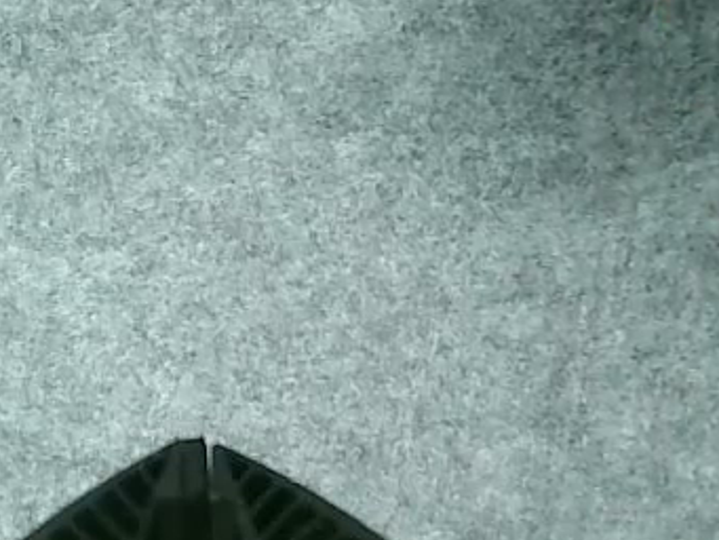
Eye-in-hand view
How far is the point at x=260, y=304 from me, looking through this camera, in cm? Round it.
24 centimetres

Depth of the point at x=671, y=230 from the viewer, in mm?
228 millimetres

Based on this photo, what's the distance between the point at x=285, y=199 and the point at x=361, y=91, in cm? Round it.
3 centimetres

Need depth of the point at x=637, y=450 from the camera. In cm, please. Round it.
24 centimetres

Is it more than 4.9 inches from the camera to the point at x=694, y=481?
Yes

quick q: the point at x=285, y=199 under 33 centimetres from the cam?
Yes

